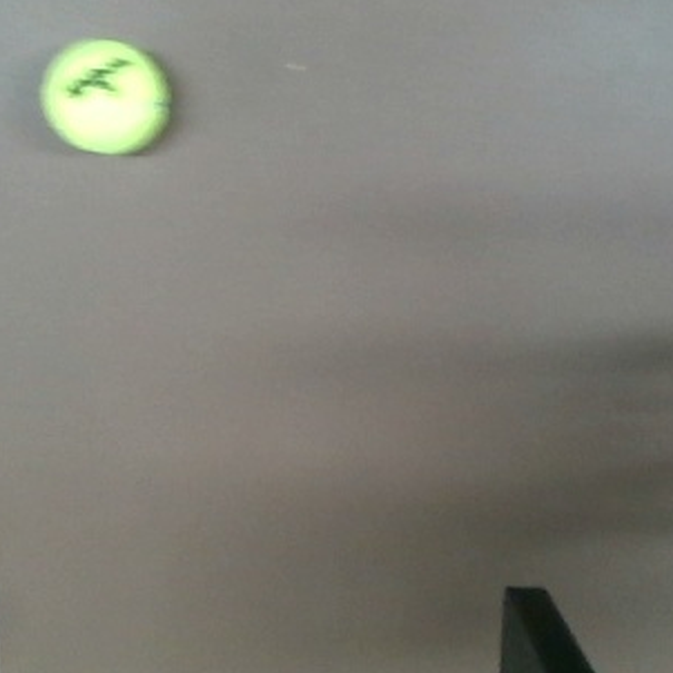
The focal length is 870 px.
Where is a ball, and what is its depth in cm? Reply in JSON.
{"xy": [101, 92], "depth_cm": 50.1}
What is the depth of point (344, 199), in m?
0.592
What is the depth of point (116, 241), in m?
0.582
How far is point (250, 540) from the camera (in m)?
0.639
